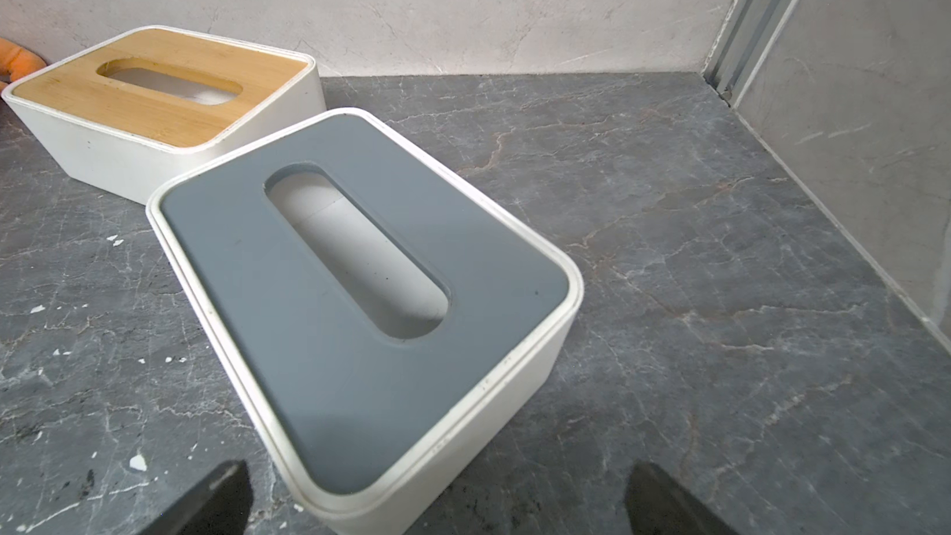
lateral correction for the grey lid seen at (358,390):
left
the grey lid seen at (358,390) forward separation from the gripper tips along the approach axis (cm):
3.3
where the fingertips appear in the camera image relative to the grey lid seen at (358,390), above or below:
below
